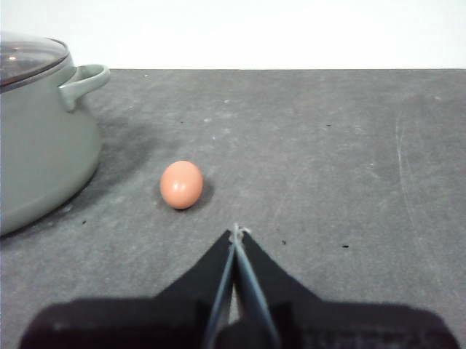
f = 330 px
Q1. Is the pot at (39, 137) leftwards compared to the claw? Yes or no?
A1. Yes

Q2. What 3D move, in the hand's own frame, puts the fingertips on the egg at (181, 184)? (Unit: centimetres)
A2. left by 5.5; down by 5.2; forward by 17.5

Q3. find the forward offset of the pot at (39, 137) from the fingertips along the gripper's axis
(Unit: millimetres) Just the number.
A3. 164

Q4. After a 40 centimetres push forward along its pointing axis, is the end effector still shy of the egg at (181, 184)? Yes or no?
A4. No

